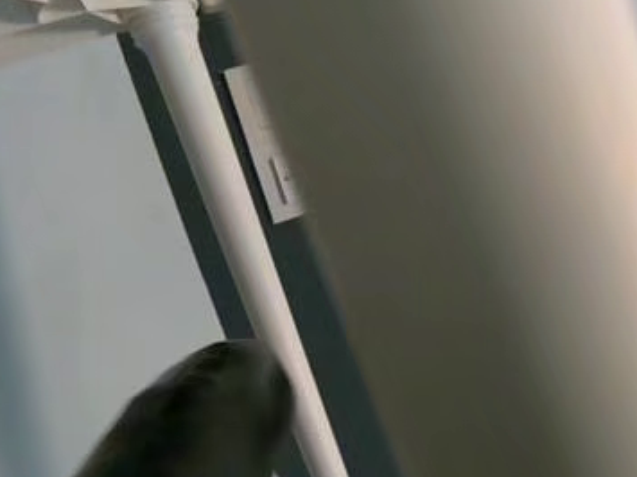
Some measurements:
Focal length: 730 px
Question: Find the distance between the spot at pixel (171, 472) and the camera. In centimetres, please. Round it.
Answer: 7 cm.

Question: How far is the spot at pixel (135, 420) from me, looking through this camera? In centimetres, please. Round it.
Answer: 8 cm.

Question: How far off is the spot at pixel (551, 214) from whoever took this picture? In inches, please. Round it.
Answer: 2 in.

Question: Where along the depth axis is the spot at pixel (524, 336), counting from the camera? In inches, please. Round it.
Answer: 2 in.

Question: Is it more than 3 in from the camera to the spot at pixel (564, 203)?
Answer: Nope.

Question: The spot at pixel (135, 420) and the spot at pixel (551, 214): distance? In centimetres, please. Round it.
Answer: 5 cm.

